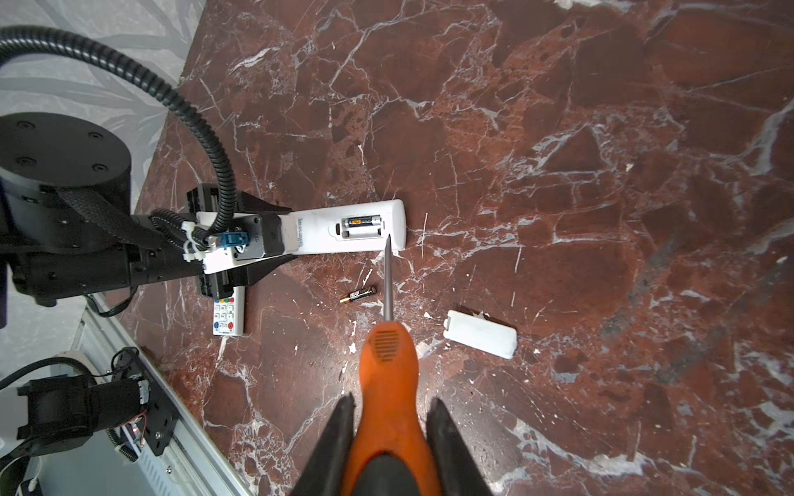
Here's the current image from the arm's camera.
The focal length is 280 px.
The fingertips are 186 mm off the table.
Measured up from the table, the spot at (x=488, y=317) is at 0 mm.
